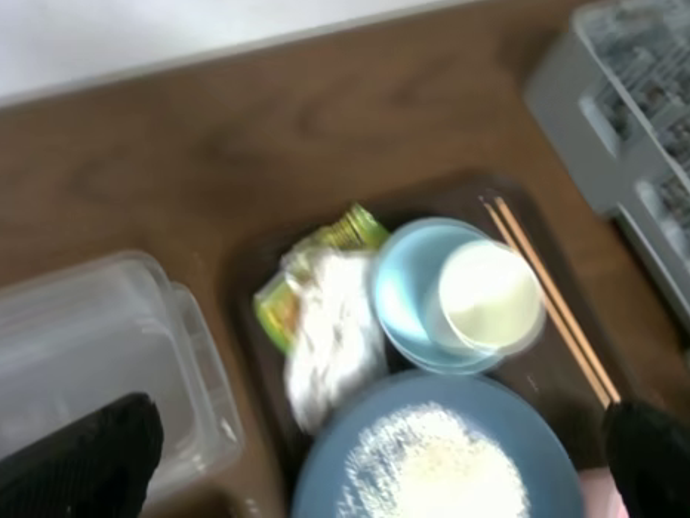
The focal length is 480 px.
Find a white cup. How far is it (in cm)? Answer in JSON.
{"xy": [486, 310], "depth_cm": 34.2}
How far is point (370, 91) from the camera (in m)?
0.49
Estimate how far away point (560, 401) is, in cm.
40.8
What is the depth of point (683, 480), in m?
0.07
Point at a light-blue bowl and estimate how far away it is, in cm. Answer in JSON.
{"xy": [427, 239], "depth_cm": 40.0}
